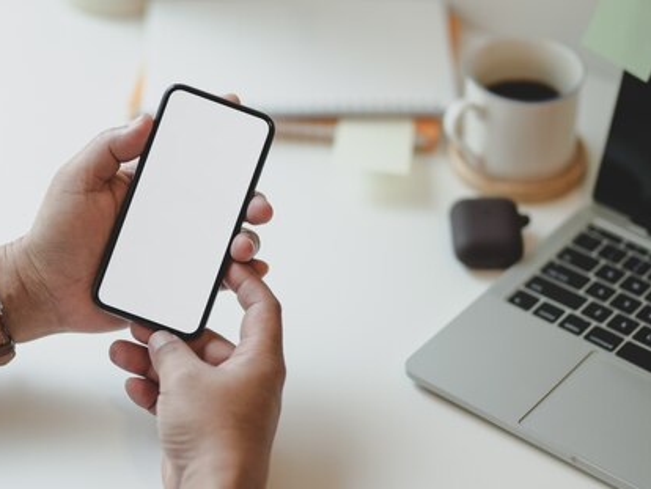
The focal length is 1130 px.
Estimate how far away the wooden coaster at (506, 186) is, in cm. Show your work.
Opposite edges: (453, 170), (588, 165)
Actual size ≈ 12.4 cm
Size in pixels = √((588 − 453)² + (170 − 165)²) = 135 px
Depth = focal length × actual size / size in pixels = 1130 × 12.4 / 135 = 103.8 cm
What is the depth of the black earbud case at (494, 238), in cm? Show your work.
Opposite edges: (449, 220), (530, 220)
Actual size ≈ 6.9 cm
Size in pixels = 530 − 449 = 81 px
Depth = focal length × actual size / size in pixels = 1130 × 6.9 / 81 = 96.3 cm
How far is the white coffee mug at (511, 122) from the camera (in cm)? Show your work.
Opposite edges: (514, 38), (514, 179)
Actual size ≈ 12.9 cm
Size in pixels = 179 − 38 = 141 px
Depth = focal length × actual size / size in pixels = 1130 × 12.9 / 141 = 103.4 cm
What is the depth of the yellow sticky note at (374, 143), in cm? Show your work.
Opposite edges: (332, 146), (414, 146)
Actual size ≈ 7.7 cm
Size in pixels = 414 − 332 = 82 px
Depth = focal length × actual size / size in pixels = 1130 × 7.7 / 82 = 106.1 cm
